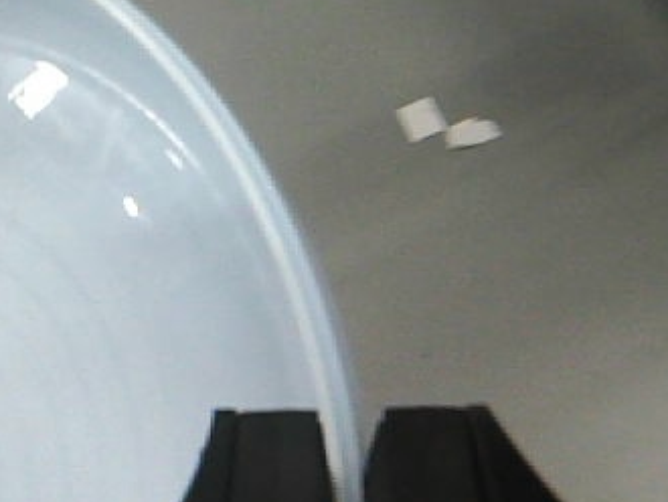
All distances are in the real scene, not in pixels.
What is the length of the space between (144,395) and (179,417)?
0.03m

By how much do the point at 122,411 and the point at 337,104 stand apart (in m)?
1.36

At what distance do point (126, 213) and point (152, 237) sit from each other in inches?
0.47

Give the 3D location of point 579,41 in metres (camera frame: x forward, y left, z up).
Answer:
(1.483, -0.368, 0.314)

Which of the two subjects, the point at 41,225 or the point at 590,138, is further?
the point at 590,138

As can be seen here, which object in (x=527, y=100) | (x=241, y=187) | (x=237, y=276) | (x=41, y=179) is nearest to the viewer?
(x=241, y=187)

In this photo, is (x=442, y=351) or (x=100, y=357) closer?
(x=100, y=357)

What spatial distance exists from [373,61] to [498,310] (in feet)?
1.74

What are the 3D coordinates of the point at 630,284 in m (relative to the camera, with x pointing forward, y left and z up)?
(1.236, -0.366, -0.041)

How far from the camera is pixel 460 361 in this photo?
1.26 m

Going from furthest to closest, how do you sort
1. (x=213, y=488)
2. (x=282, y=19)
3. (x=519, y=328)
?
1. (x=282, y=19)
2. (x=519, y=328)
3. (x=213, y=488)

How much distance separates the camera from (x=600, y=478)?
3.678ft

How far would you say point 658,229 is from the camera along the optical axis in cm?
126.5

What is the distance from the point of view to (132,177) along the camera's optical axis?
20.2 centimetres

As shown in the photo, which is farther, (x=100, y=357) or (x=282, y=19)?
(x=282, y=19)

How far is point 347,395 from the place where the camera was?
11.7 cm

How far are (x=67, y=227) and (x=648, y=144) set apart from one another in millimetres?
1200

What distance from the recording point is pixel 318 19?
5.631 ft

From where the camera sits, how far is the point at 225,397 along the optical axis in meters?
0.19

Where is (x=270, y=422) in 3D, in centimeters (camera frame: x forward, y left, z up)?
(11.1, 0.7, -1.9)

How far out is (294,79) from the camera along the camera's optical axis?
165.2cm

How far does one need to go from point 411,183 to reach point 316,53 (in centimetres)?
35.6

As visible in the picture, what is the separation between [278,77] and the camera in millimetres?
1665
